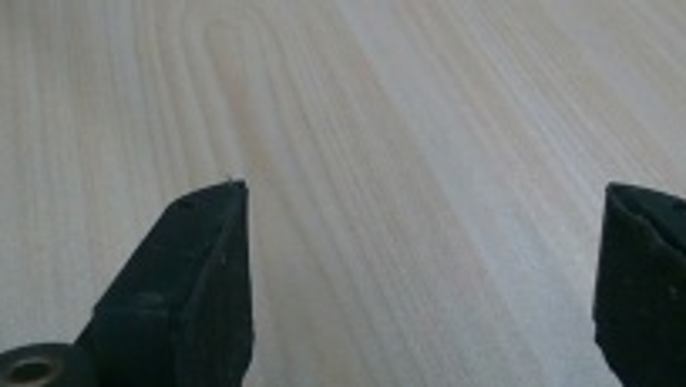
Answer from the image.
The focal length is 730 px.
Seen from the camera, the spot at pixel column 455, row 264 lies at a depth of 0.162 m.
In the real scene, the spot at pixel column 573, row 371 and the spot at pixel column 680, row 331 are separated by 0.069 m, point to point.
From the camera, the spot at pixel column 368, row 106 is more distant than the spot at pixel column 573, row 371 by 0.046 m.
